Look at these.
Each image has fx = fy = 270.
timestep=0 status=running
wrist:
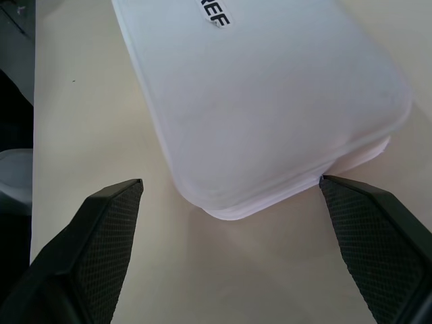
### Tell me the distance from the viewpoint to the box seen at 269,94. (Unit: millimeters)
98

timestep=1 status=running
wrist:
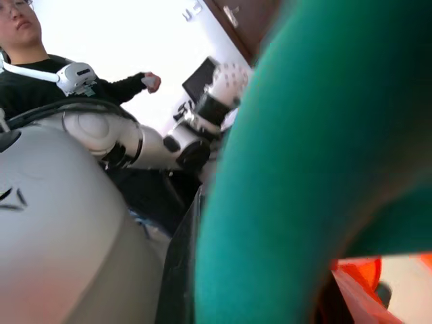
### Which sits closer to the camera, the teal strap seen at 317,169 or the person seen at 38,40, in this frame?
teal strap

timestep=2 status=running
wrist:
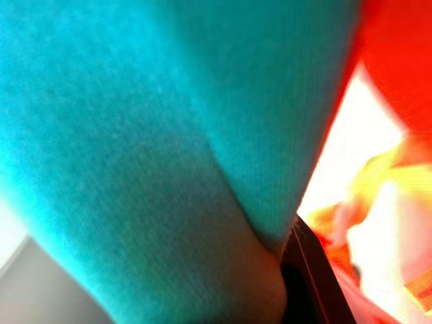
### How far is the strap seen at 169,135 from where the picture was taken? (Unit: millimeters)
53

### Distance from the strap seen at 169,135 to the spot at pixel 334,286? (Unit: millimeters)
52

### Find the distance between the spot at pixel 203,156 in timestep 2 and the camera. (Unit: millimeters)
55

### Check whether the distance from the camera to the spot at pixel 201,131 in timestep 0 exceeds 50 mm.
Yep

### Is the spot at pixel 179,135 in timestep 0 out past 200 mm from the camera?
Nope

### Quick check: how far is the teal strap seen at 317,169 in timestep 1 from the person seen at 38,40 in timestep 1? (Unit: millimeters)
1150

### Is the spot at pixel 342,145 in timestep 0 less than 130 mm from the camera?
Yep

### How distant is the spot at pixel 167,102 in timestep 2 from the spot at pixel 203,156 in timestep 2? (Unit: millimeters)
13

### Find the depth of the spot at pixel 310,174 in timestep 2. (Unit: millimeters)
60

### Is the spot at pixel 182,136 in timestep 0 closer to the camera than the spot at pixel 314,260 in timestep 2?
Nope

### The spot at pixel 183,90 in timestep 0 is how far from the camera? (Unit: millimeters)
106

